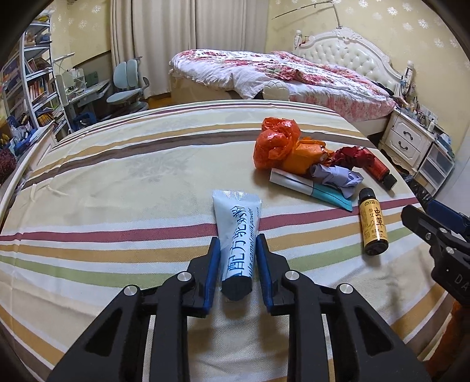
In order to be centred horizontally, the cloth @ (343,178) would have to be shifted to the left.
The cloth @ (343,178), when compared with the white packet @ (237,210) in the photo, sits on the right.
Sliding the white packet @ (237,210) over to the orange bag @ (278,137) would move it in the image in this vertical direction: up.
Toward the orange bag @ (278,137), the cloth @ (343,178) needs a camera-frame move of 7 cm to the left, 4 cm up and 0 cm back.
